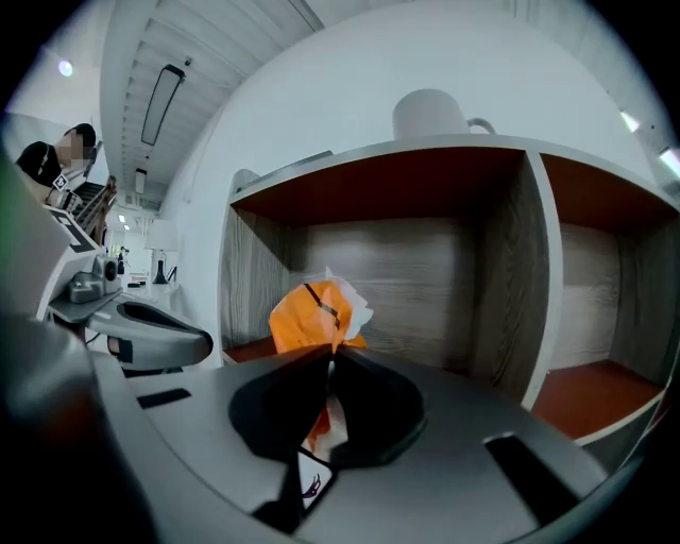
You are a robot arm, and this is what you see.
[INFO] true distance the surface at 204,285 to the surface at 286,175: 618 mm
[INFO] depth at the surface at 214,228: 489 mm
[INFO] the surface at 204,285 range from camera: 512 mm
[INFO] 3D dist the surface at 257,131 to the surface at 480,240: 678 mm
